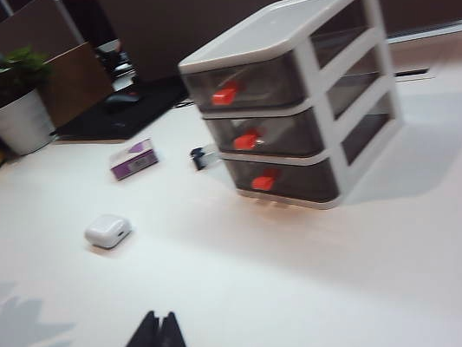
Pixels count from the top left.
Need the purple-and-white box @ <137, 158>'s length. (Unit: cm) close to 7 cm
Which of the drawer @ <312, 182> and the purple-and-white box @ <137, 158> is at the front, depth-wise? The drawer, it seems.
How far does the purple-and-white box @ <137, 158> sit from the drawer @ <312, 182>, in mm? Somewhere around 336 mm.
